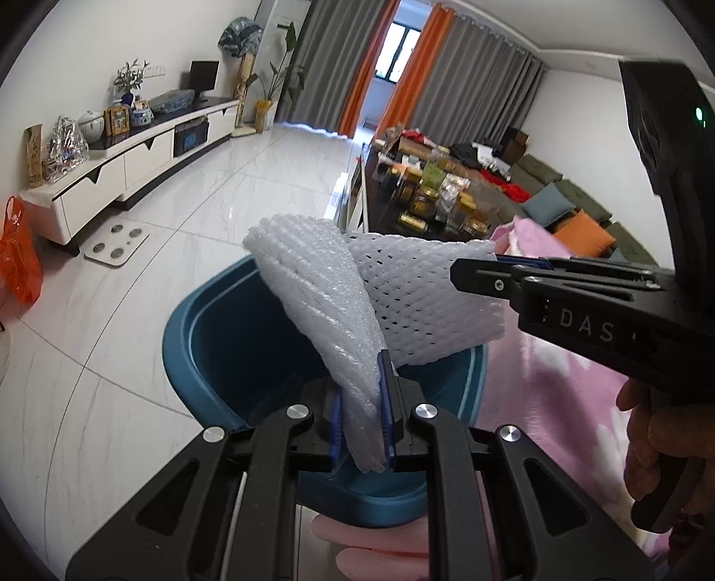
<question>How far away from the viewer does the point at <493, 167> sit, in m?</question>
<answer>2.52</answer>
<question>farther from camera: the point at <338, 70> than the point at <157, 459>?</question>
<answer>Yes</answer>
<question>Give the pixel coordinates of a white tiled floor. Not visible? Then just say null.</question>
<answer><147, 286></answer>
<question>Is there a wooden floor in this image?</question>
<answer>No</answer>
